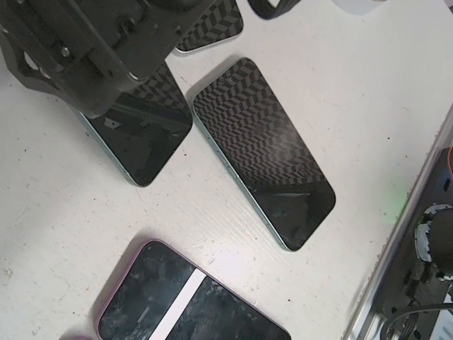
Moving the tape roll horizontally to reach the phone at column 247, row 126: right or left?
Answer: left
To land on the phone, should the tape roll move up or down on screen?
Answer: down
